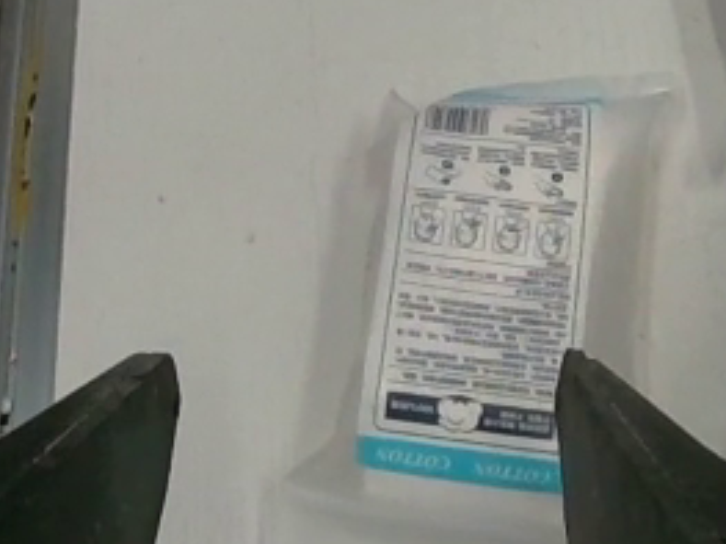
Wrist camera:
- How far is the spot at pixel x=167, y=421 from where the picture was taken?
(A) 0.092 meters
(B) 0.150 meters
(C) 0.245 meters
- (B)
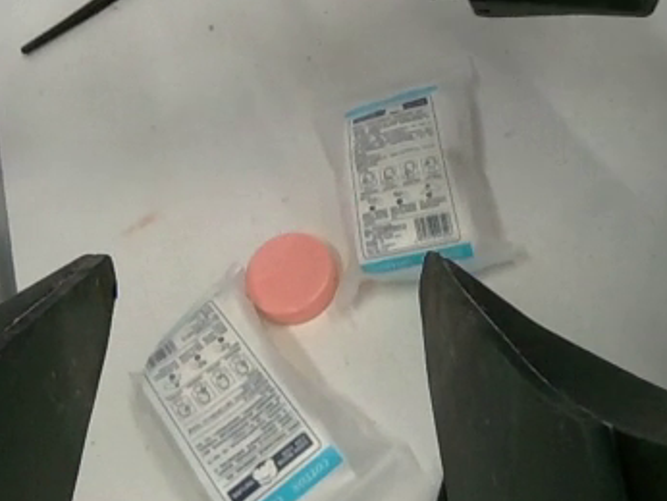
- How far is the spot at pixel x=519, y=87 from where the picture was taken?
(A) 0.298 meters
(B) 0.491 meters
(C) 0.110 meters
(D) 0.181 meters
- (B)
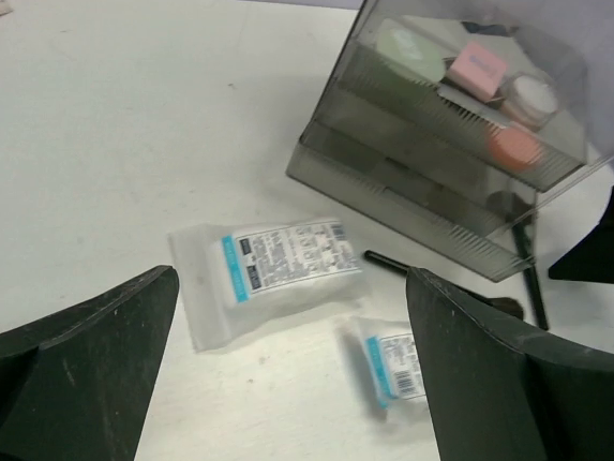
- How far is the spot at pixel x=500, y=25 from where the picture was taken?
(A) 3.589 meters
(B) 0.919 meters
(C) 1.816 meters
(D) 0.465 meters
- (D)
